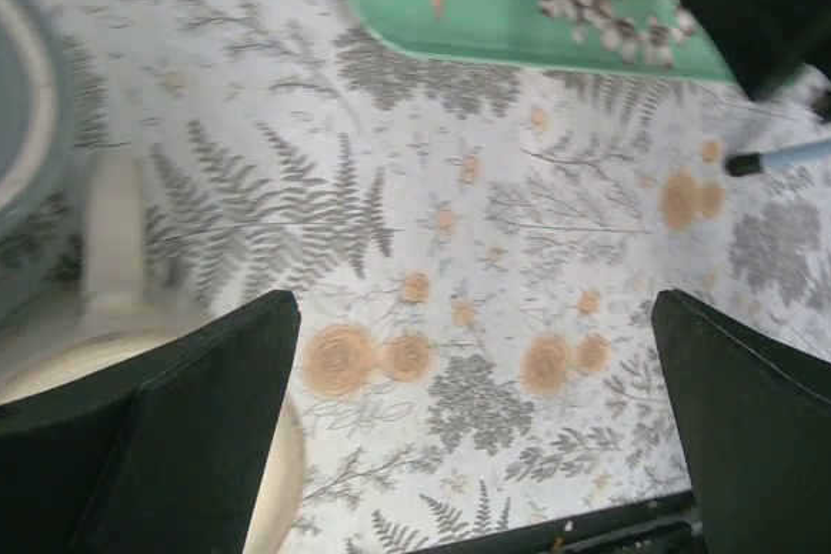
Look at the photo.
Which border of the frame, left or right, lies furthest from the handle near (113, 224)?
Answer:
Right
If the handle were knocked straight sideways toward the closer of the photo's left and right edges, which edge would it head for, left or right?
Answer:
Left
